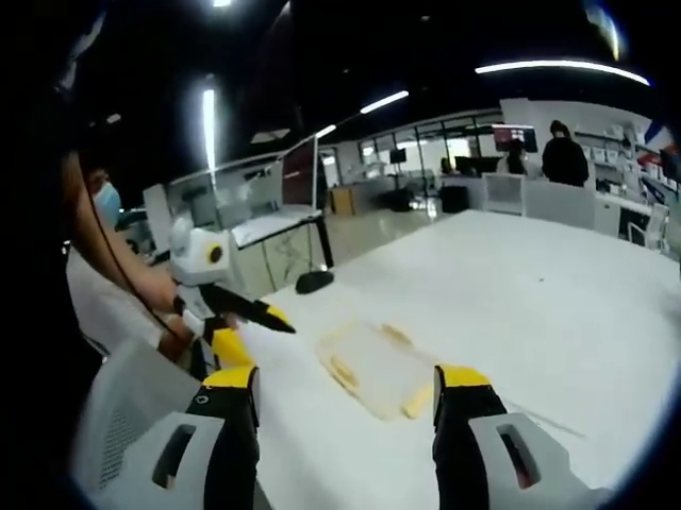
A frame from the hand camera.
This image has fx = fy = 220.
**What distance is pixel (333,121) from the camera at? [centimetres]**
Roughly 449.9 cm.

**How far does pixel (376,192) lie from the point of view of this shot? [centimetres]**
Roughly 494.0 cm from the viewpoint.

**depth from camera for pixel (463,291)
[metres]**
It's roughly 0.405 m from the lens.

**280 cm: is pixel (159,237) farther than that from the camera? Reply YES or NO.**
YES

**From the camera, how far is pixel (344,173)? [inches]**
I'd estimate 211.6 in.

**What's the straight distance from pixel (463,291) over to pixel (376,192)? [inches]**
I'd say 190.6 in.

